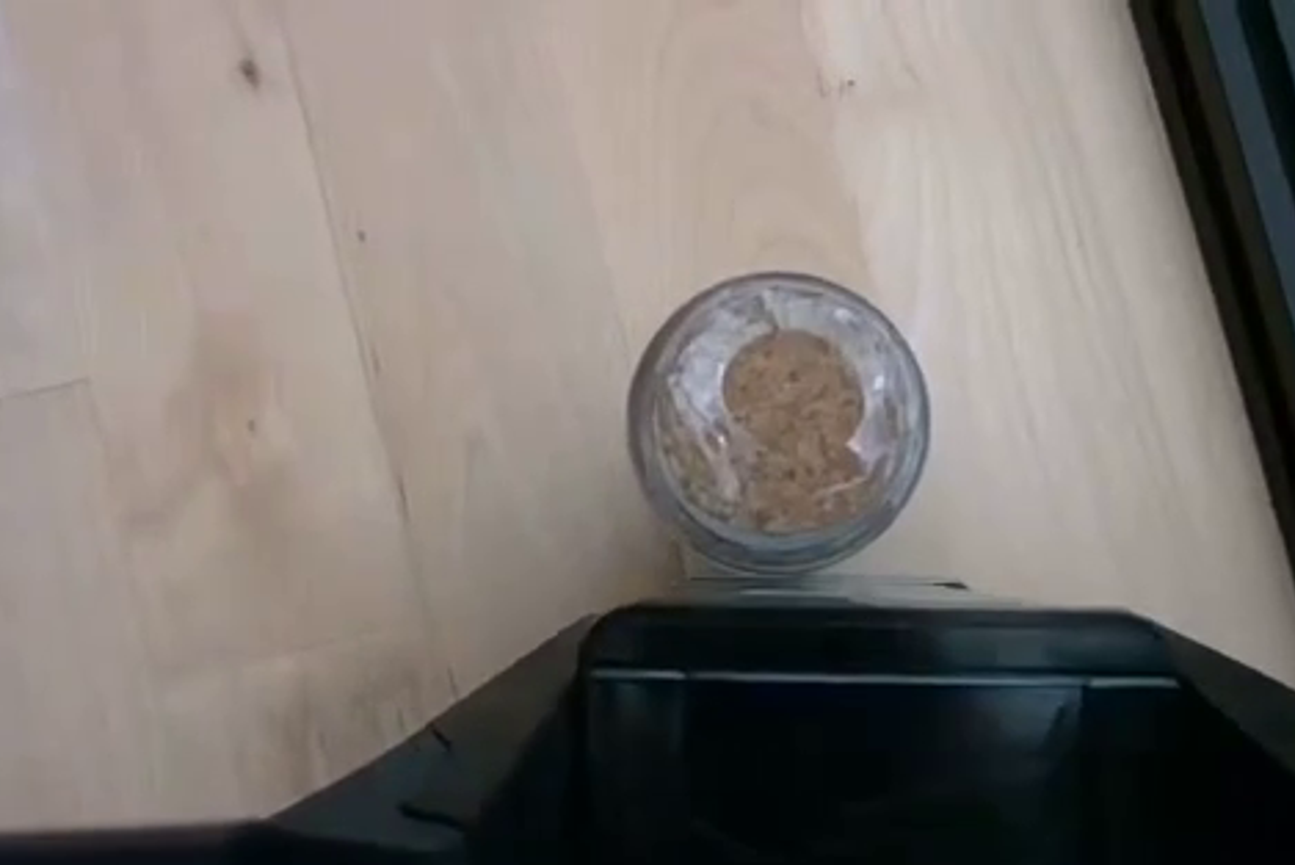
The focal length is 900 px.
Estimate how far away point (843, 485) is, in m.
0.108
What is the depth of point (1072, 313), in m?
0.172
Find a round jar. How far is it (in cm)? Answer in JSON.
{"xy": [774, 413], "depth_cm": 10.7}
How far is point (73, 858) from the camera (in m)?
0.035
